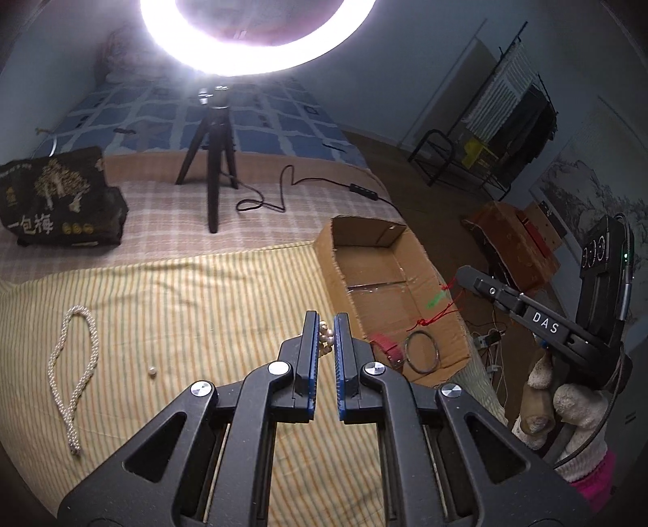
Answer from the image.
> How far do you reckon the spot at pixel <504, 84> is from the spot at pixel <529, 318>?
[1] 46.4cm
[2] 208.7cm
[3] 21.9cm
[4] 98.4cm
2
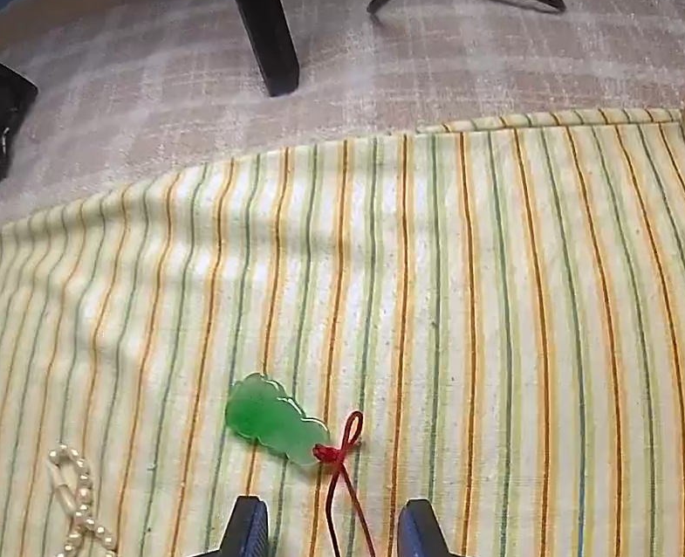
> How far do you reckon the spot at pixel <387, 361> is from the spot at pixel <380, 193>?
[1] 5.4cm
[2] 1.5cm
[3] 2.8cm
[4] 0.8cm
1
